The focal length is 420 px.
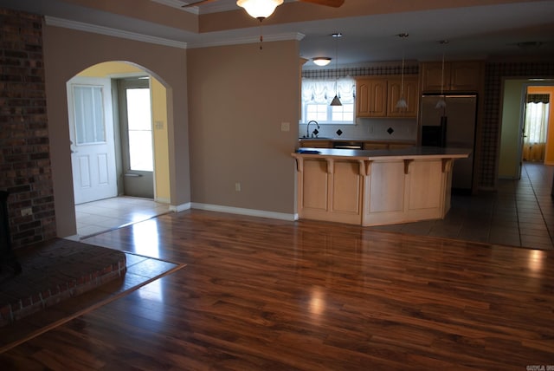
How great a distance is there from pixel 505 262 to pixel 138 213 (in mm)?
4730

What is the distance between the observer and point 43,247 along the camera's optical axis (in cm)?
420

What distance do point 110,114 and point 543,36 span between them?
6.66m

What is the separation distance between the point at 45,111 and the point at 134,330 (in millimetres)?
2686

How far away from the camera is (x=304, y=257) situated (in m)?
4.30

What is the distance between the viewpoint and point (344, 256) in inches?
171

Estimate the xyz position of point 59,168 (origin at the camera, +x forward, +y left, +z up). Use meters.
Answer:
(4.56, 2.34, 0.18)

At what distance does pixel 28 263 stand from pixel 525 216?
6116 mm

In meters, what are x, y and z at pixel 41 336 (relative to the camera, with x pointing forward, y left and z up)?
(2.79, 1.55, -0.99)

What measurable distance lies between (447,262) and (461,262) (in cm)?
13

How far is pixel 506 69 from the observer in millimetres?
7680

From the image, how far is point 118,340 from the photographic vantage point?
9.00 feet

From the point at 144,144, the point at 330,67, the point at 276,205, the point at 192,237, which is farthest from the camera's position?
the point at 330,67

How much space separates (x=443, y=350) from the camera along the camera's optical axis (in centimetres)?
260

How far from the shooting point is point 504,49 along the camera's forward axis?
6.86 m

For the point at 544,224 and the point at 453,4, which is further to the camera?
the point at 544,224

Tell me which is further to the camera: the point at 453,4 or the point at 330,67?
the point at 330,67

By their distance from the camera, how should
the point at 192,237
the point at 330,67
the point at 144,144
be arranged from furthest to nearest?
the point at 330,67 → the point at 144,144 → the point at 192,237

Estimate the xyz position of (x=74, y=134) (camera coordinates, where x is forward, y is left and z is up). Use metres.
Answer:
(6.61, 3.17, 0.79)

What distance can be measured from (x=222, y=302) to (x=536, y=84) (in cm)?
902

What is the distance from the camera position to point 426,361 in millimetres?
2494

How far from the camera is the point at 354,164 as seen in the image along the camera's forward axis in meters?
5.43

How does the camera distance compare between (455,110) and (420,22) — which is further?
(455,110)
